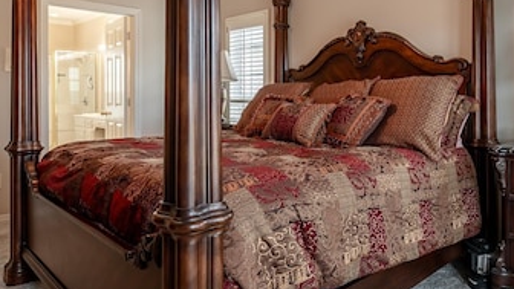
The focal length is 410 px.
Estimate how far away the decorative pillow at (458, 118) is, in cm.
258.4
